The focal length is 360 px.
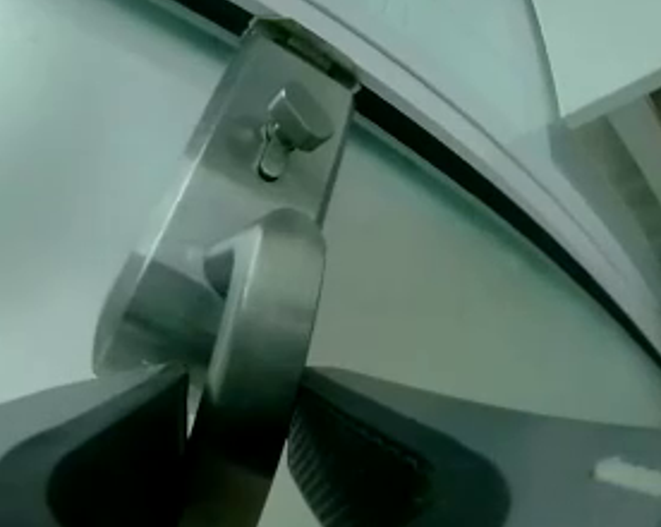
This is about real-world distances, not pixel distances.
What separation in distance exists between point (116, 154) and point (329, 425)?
5.14 inches

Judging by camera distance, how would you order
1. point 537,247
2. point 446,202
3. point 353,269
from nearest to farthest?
1. point 353,269
2. point 446,202
3. point 537,247

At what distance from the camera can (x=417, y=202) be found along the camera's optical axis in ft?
0.81

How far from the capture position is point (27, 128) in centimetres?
10.6

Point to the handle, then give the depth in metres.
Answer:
[257, 307], 0.097 metres

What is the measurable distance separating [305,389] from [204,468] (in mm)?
37

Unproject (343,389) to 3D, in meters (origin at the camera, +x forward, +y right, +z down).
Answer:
(0.100, 0.004, 0.034)

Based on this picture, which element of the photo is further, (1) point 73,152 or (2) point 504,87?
(2) point 504,87

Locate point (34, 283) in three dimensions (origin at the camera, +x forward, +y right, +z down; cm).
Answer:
(10.5, -10.7, 1.2)

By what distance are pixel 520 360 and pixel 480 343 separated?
62mm

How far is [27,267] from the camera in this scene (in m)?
0.10

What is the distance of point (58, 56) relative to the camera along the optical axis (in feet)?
0.38

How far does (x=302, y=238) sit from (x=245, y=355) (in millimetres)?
36

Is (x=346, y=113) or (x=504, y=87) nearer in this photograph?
(x=346, y=113)

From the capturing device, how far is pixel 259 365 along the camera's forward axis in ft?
0.32

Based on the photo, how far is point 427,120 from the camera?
0.701 ft

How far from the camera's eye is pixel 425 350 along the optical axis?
231 mm

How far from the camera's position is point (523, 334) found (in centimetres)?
30.1
